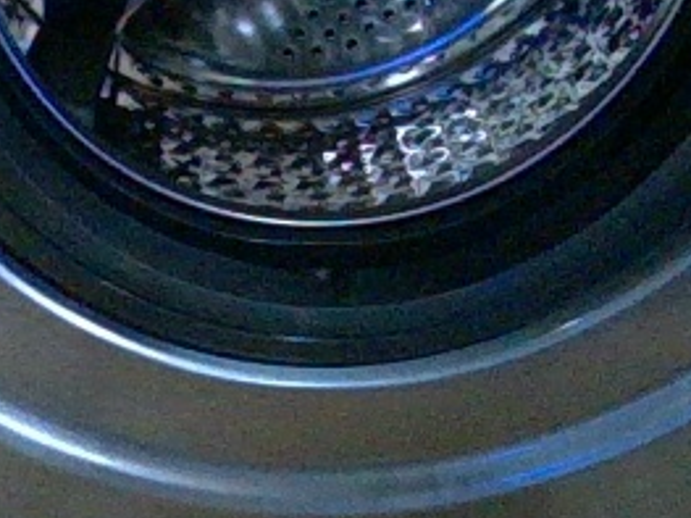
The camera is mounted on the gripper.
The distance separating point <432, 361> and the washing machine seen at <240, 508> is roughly 119 millimetres.
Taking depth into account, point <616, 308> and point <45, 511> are 292 millimetres apart.
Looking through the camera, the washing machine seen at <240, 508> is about 509 millimetres away.
